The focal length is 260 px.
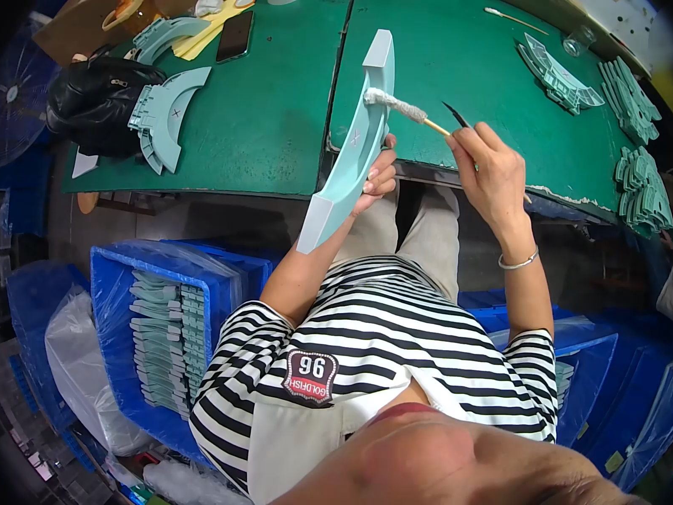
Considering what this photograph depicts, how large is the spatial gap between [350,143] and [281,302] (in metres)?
0.243

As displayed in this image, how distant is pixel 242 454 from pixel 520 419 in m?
0.255

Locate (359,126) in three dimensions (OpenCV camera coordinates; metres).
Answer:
(0.025, -0.139, 0.262)

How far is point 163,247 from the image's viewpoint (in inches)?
26.41

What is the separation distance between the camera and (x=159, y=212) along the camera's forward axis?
4.034 ft

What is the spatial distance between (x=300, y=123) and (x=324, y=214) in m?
0.281

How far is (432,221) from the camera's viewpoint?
64.9 cm

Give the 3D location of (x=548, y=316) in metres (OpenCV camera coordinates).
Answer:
(0.309, 0.092, 0.275)

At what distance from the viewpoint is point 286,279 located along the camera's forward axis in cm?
37.4

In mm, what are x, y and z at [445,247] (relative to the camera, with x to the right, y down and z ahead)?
(280, -15, 623)

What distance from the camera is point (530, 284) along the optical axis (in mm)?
267

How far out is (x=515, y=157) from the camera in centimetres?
21.4

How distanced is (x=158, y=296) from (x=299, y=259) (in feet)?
2.192

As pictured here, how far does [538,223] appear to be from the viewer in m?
0.946

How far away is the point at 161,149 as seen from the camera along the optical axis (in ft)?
1.361

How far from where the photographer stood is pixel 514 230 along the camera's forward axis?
0.245m
